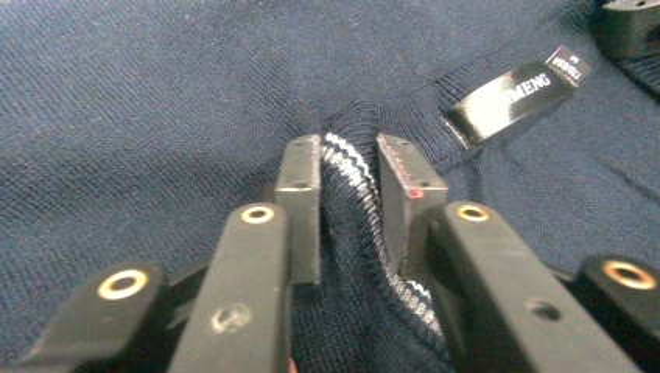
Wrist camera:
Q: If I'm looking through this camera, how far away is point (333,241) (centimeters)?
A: 9.3
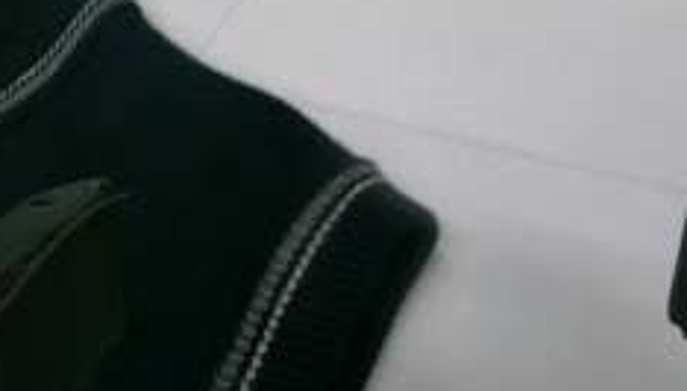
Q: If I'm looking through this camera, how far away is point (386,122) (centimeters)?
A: 17.8
